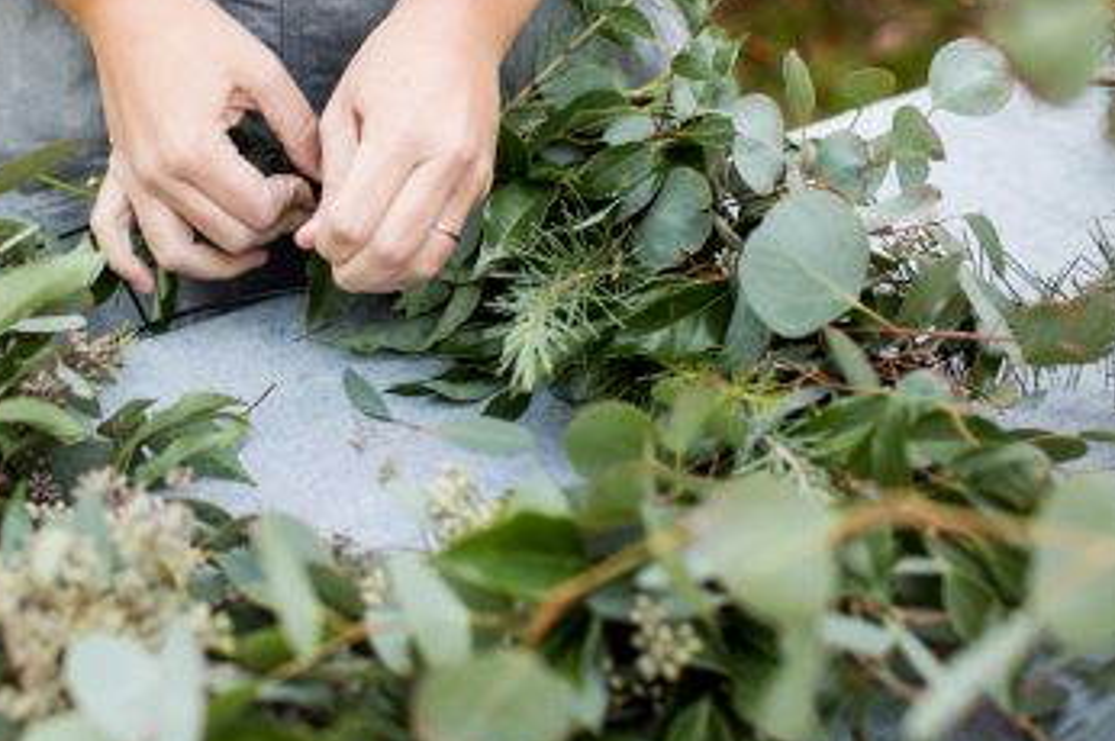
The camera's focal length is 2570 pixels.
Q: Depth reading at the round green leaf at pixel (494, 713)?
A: Roughly 761 mm.
